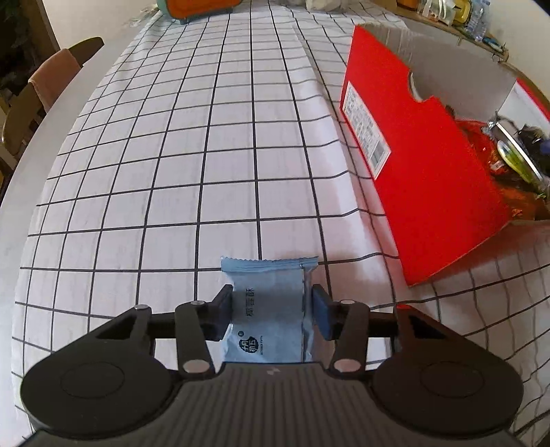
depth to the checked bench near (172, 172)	22.2 centimetres
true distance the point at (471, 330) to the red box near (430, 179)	13.7 centimetres
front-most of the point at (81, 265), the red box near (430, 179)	The red box near (430, 179)
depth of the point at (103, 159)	23.3 centimetres
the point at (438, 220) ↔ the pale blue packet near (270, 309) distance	11.3 centimetres
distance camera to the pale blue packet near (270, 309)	13.6 centimetres
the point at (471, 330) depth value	15.5 centimetres
